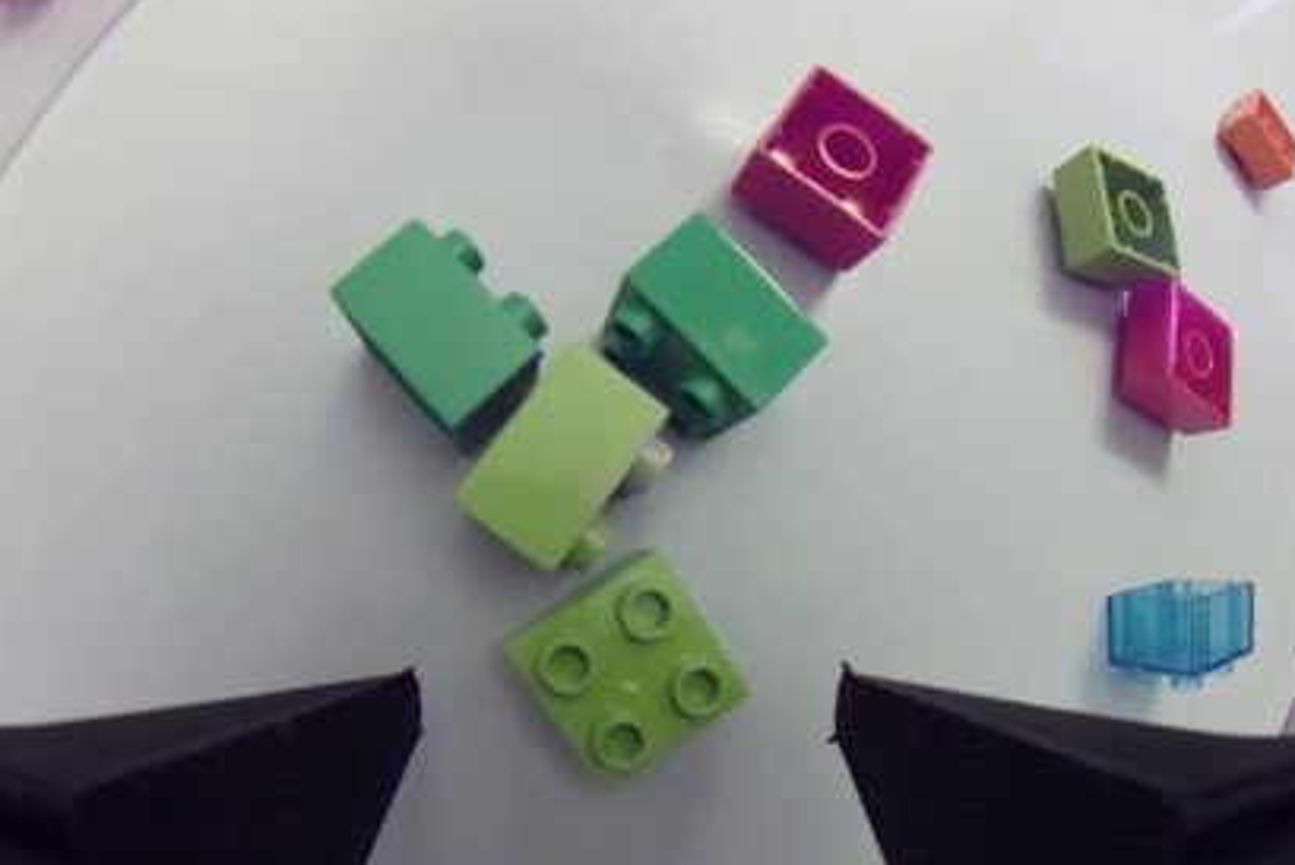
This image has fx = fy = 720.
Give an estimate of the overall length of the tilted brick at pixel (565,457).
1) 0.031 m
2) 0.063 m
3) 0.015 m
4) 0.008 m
1

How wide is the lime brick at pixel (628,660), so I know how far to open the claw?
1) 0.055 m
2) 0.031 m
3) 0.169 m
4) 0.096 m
2

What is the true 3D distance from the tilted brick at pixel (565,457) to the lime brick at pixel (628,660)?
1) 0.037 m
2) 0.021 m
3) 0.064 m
1

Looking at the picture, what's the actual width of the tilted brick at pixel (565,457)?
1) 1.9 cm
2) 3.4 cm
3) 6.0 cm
1

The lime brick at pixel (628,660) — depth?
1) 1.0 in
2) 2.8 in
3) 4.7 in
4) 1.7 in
3

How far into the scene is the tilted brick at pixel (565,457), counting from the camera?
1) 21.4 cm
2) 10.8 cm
2

